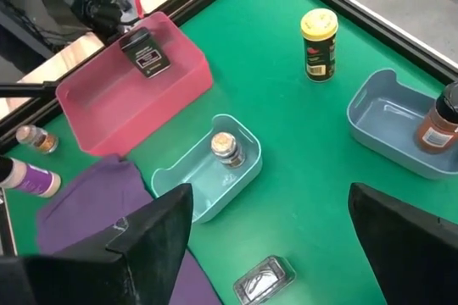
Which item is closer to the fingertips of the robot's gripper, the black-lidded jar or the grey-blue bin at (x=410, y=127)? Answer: the black-lidded jar
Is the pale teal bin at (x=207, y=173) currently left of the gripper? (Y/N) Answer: Y
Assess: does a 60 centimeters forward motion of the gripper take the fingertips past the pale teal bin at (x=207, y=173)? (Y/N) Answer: Y
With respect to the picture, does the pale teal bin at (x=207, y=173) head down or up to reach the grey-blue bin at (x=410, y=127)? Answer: up
